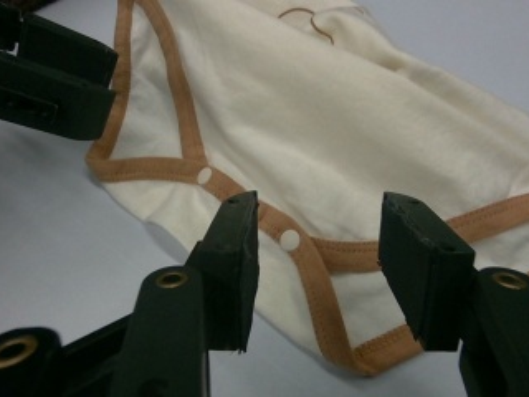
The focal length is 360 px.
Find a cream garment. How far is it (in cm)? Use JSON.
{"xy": [271, 105], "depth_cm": 16.7}
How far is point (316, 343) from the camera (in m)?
0.14
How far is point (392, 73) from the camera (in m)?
0.15
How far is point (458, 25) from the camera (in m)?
0.25
